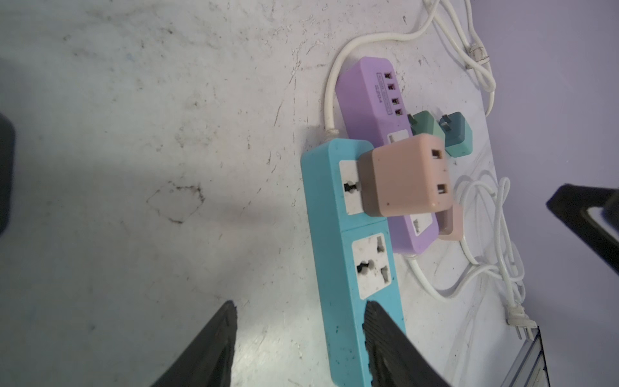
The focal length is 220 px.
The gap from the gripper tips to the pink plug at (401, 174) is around 86 millimetres.
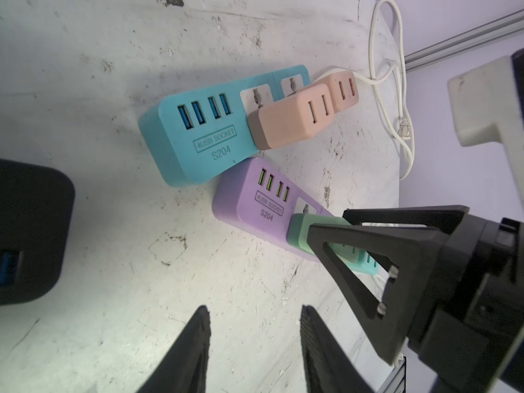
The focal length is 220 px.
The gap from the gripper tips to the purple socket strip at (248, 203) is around 79 millimetres.
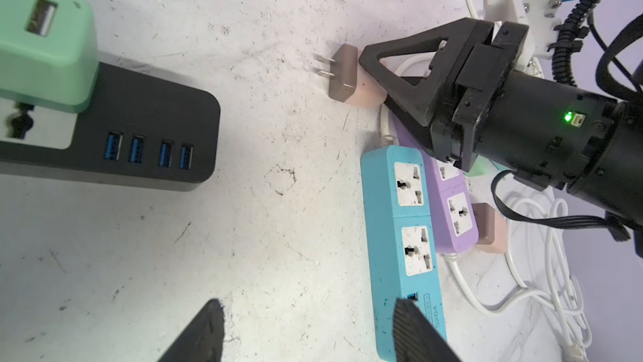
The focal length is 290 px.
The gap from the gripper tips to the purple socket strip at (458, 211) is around 232 millimetres.
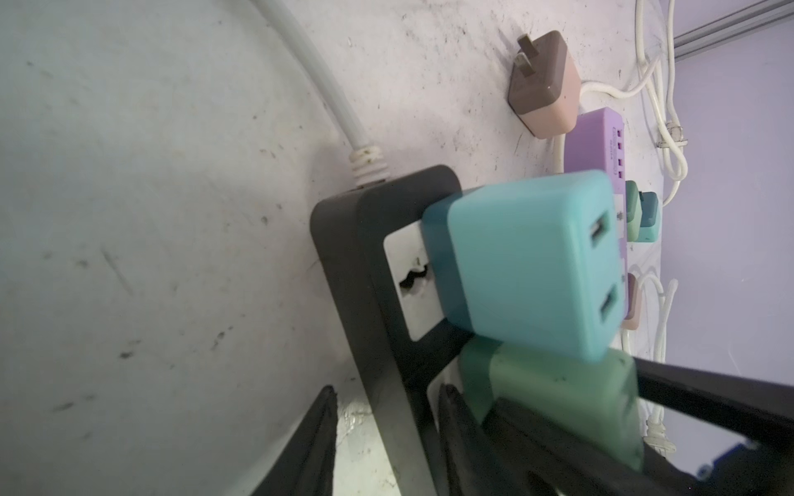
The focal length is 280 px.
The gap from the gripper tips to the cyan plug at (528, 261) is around 64 millimetres.
